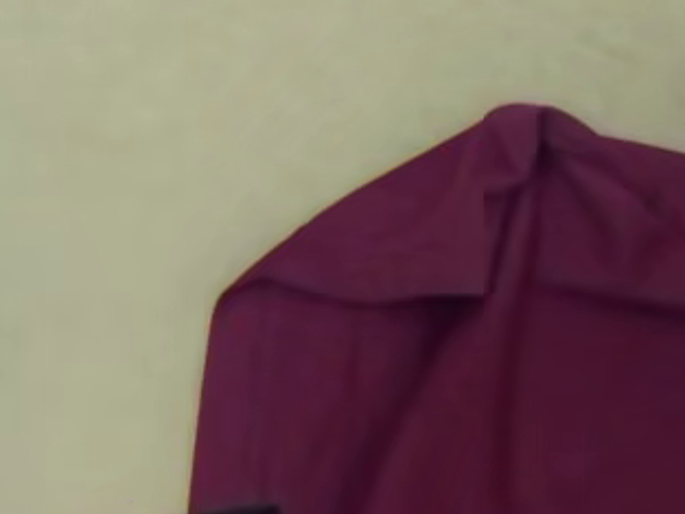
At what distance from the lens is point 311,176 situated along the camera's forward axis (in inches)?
9.75

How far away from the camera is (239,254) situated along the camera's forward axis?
24.1 centimetres

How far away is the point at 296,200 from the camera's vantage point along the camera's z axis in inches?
9.67

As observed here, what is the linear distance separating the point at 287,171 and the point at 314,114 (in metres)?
0.022

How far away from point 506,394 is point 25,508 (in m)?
0.160

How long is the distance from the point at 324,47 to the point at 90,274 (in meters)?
0.110

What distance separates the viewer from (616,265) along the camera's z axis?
0.785 ft

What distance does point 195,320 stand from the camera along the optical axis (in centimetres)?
23.5

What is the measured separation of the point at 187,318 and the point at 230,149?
0.057 meters

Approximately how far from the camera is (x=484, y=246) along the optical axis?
9.44 inches

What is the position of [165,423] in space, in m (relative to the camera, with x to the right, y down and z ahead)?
(-0.056, 0.050, 0.227)

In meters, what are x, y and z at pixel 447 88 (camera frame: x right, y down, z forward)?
(0.035, -0.059, 0.258)

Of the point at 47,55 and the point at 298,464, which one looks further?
the point at 47,55

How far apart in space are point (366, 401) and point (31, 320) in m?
0.112

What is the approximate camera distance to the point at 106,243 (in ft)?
0.783

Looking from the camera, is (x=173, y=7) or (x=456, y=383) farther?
(x=173, y=7)

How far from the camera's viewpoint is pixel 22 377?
22.8 cm

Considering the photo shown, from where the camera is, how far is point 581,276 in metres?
0.239

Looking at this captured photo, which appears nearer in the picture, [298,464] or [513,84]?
[298,464]

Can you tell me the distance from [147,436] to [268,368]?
4.4 cm

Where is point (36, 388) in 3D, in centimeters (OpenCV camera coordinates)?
(-10.0, 3.9, 22.7)
